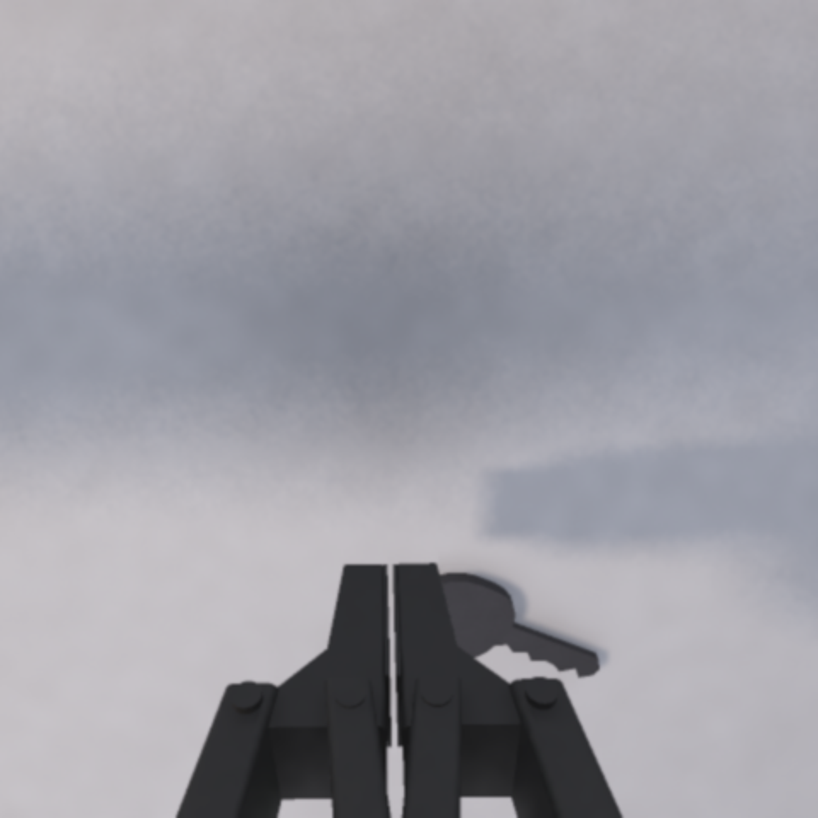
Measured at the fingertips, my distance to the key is 5 cm.
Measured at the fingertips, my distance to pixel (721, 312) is 8 cm.
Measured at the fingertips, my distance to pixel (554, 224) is 7 cm.
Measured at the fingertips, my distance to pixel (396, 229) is 7 cm.
